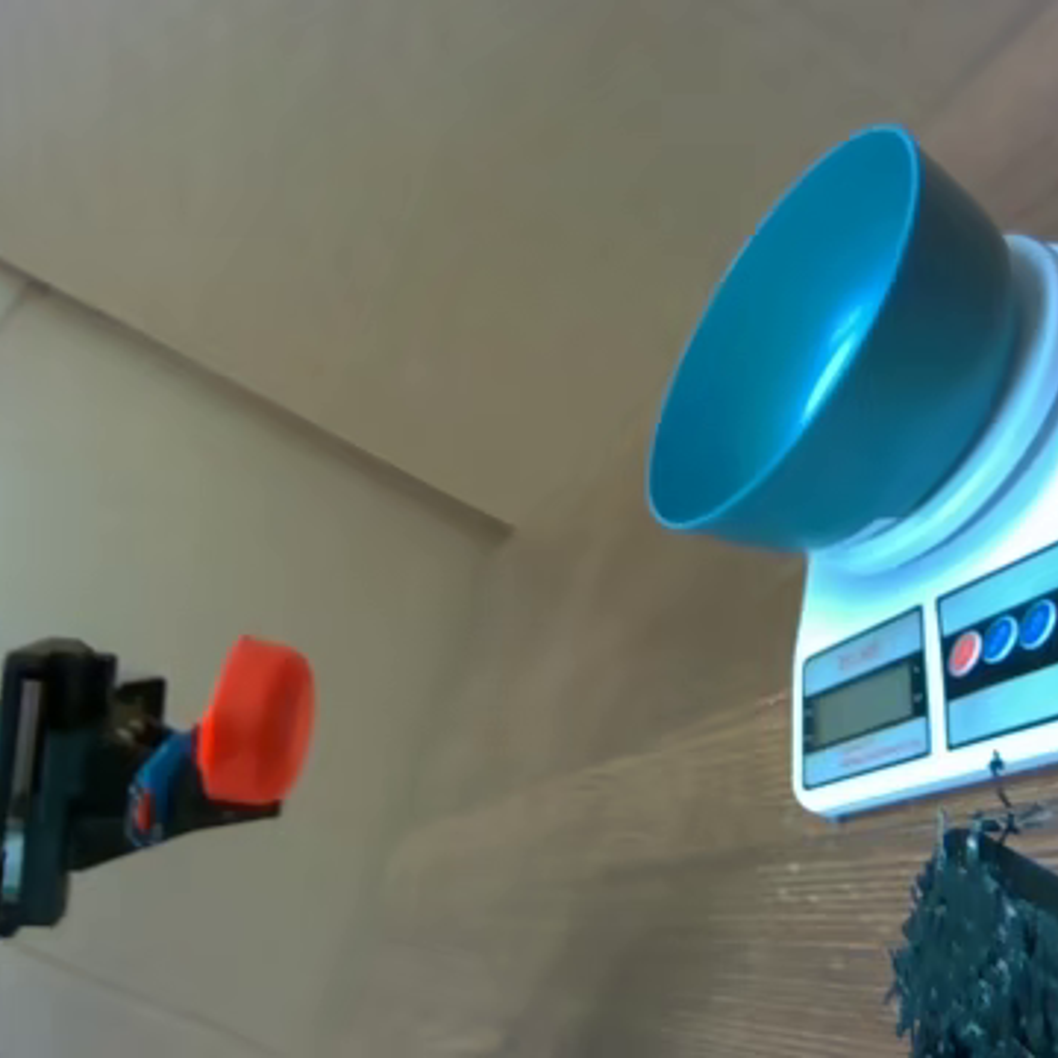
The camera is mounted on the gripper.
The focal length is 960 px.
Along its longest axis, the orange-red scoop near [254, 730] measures 6 cm.
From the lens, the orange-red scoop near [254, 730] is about 35 cm away.
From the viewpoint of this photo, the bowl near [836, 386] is 29 cm away.
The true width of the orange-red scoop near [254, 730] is 4 cm.
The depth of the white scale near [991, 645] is 30 cm.
